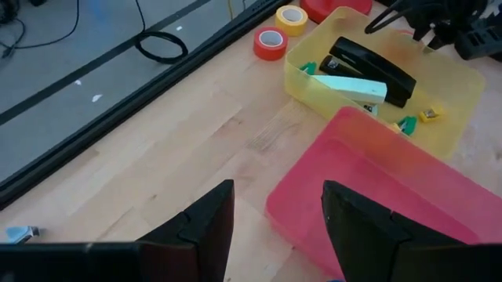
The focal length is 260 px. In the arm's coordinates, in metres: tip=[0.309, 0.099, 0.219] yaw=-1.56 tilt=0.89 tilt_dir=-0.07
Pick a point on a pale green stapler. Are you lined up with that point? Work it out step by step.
Pale green stapler: pixel (350, 84)
Where the gripper would land if lowered straight down: (244, 255)
Error right in the picture ≈ 0.148 m
Error up in the picture ≈ 0.226 m
Picture right, in the arm's axes = (cos(yaw), sin(yaw)) = (cos(-1.56), sin(-1.56)) = (0.011, -1.000)
Picture up, in the arm's axes = (-sin(yaw), cos(yaw)) = (1.000, 0.011)
Move = error right * picture right + error up * picture up = 0.148 * (0.011, -1.000) + 0.226 * (1.000, 0.011) = (0.228, -0.146) m
Target = tip + move = (0.309, 0.099) + (0.228, -0.146) = (0.537, -0.047) m
Distance to move = sqrt(0.228^2 + (-0.146)^2) = 0.271 m
Lined up (within 0.02 m)? 0.271 >= 0.02, so no
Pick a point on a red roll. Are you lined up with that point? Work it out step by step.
Red roll: pixel (267, 43)
Where the gripper would land if lowered straight down: (244, 255)
Error right in the picture ≈ 0.034 m
Error up in the picture ≈ 0.353 m
Picture right, in the arm's axes = (cos(yaw), sin(yaw)) = (cos(-1.56), sin(-1.56)) = (0.011, -1.000)
Picture up, in the arm's axes = (-sin(yaw), cos(yaw)) = (1.000, 0.011)
Move = error right * picture right + error up * picture up = 0.034 * (0.011, -1.000) + 0.353 * (1.000, 0.011) = (0.353, -0.030) m
Target = tip + move = (0.309, 0.099) + (0.353, -0.030) = (0.662, 0.069) m
Distance to move = sqrt(0.353^2 + (-0.030)^2) = 0.354 m
Lined up (within 0.02 m)? 0.354 >= 0.02, so no
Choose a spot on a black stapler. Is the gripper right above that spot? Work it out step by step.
Black stapler: pixel (376, 66)
Where the gripper would land if lowered straight down: (244, 255)
Error right in the picture ≈ 0.197 m
Error up in the picture ≈ 0.264 m
Picture right, in the arm's axes = (cos(yaw), sin(yaw)) = (cos(-1.56), sin(-1.56)) = (0.011, -1.000)
Picture up, in the arm's axes = (-sin(yaw), cos(yaw)) = (1.000, 0.011)
Move = error right * picture right + error up * picture up = 0.197 * (0.011, -1.000) + 0.264 * (1.000, 0.011) = (0.266, -0.194) m
Target = tip + move = (0.309, 0.099) + (0.266, -0.194) = (0.575, -0.095) m
Distance to move = sqrt(0.266^2 + (-0.194)^2) = 0.329 m
Lined up (within 0.02 m)? 0.329 >= 0.02, so no
